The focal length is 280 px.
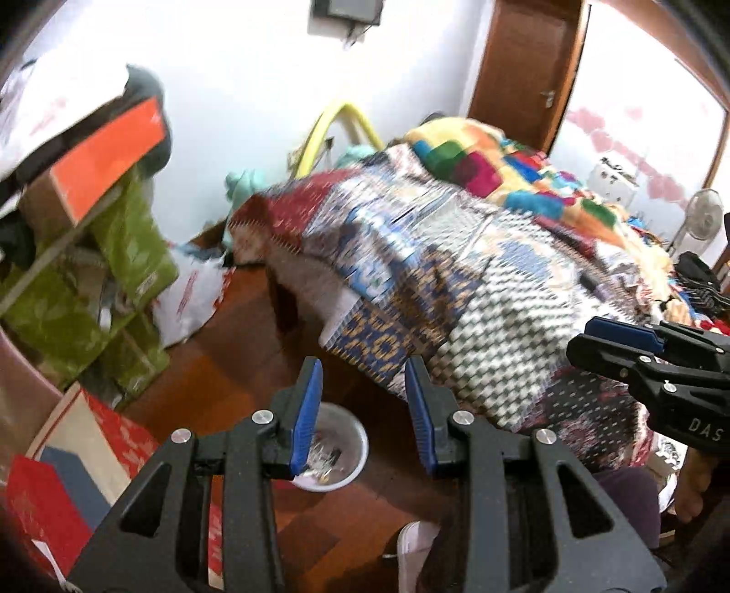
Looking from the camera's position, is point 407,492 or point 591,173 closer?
point 407,492

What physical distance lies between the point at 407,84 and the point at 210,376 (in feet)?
6.543

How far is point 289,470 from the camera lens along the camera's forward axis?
6.3cm

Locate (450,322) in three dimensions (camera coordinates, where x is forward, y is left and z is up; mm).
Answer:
(412, -129, -43)

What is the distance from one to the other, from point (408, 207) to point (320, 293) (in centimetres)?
23.0

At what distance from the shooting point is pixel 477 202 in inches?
25.03

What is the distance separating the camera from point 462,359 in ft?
1.324

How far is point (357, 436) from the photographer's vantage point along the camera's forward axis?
51.4 cm

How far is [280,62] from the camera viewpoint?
31.38 inches

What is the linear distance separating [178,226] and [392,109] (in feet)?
4.876

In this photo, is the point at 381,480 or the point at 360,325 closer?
the point at 360,325

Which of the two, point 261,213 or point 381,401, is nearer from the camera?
point 261,213

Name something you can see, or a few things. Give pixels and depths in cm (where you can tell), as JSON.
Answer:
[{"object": "patchwork quilt", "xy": [456, 255], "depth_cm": 46.6}, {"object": "red floral box", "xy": [109, 438]}, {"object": "white trash bin", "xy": [340, 449], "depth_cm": 60.6}, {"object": "slipper", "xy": [413, 548]}]

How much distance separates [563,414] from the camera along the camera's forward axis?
13.76 inches

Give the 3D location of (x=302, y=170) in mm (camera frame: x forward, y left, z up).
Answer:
(1178, 290, 565)

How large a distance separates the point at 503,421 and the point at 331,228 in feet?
1.395

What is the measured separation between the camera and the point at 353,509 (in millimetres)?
537

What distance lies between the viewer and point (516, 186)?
733 millimetres
